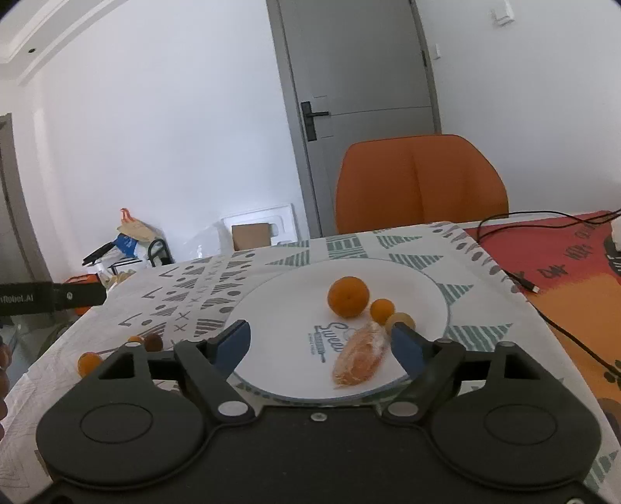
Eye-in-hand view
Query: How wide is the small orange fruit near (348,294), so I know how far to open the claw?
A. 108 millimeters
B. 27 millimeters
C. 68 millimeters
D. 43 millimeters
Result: D
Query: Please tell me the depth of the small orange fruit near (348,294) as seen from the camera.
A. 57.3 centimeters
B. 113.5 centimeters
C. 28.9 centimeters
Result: C
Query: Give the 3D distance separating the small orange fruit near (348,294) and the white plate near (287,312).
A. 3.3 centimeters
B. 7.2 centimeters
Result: B
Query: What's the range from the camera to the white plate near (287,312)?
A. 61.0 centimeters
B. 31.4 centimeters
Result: B
